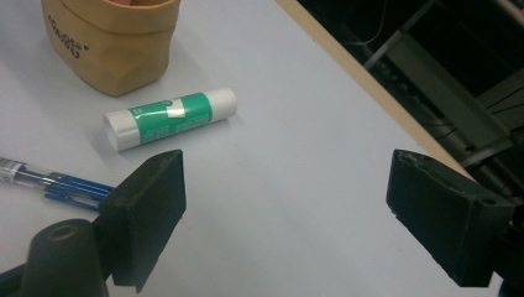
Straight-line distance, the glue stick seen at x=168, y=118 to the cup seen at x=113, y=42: 2.2 in.
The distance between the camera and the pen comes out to 5.7 in.
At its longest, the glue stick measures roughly 3.8 in.
